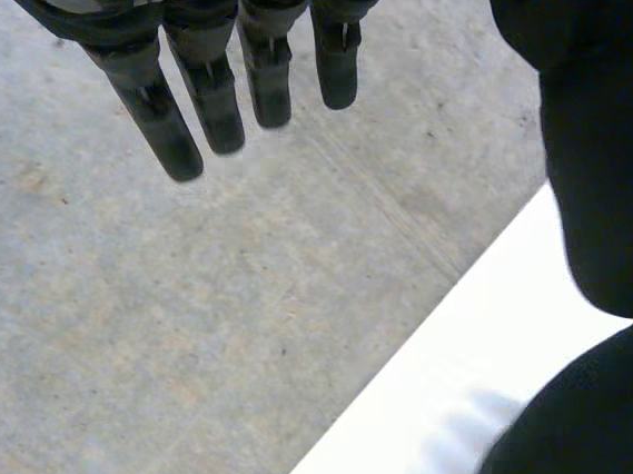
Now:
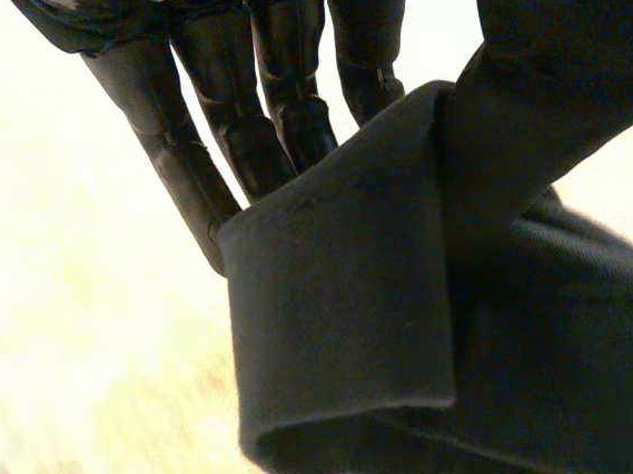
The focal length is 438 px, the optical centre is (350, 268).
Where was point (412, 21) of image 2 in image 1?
out of view
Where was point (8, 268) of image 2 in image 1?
out of view
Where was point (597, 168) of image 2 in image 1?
out of view
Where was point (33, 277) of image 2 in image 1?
out of view
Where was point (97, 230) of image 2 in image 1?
out of view
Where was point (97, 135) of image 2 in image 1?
out of view
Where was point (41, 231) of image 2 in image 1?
out of view
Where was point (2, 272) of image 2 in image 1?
out of view
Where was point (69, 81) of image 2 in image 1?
out of view
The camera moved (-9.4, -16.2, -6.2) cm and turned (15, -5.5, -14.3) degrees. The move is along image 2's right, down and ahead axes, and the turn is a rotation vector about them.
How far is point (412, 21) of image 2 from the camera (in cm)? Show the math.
Same point in image 1: out of view, so can't triangulate
Depth ≈ 68.6 cm
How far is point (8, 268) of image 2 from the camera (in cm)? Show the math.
Same point in image 1: out of view, so can't triangulate
Depth ≈ 52.3 cm
